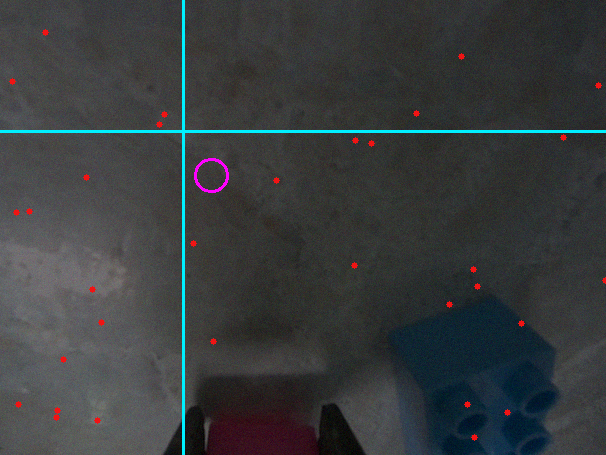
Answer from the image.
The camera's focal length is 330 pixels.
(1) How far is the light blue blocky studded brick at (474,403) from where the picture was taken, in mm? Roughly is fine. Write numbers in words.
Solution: Eighty millimetres.
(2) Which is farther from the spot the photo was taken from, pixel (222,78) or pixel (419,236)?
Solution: Pixel (419,236).
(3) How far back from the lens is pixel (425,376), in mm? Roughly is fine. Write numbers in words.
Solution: Eighty-three millimetres.
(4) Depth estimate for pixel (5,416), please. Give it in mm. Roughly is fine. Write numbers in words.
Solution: Seventy-nine millimetres.
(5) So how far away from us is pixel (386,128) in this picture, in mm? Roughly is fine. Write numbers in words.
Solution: Seventy-five millimetres.
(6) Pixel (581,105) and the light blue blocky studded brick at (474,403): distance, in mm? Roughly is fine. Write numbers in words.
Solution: Sixty-eight millimetres.
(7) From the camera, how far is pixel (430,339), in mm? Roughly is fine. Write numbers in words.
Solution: Ninety-one millimetres.
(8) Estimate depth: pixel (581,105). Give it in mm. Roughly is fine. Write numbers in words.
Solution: Eighty-five millimetres.
